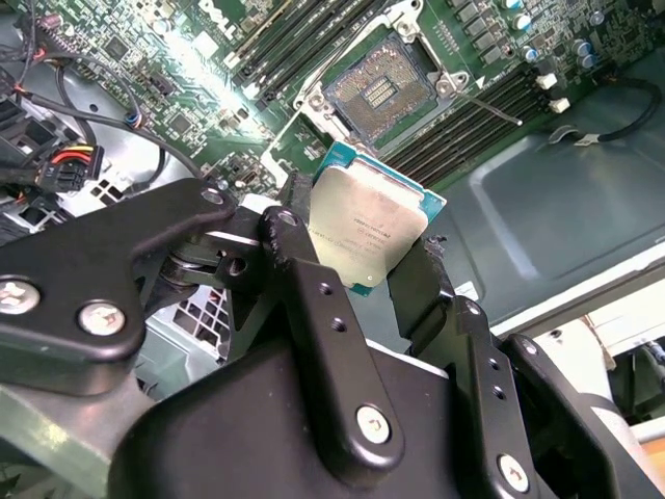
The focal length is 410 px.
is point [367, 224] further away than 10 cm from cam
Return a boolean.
True
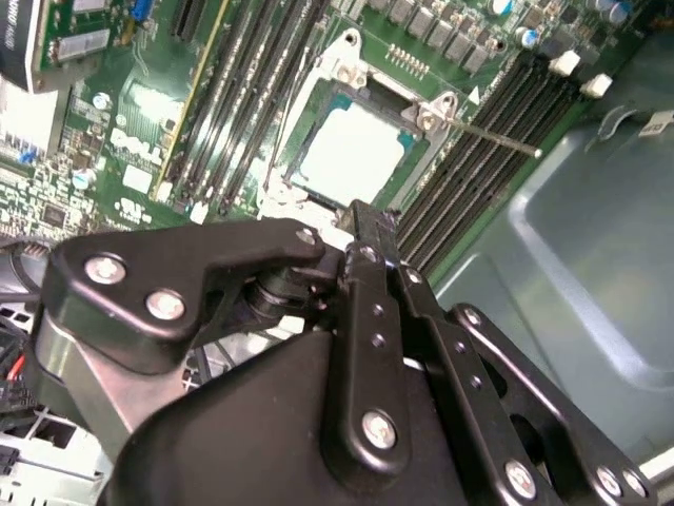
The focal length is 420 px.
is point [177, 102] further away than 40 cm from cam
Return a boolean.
False
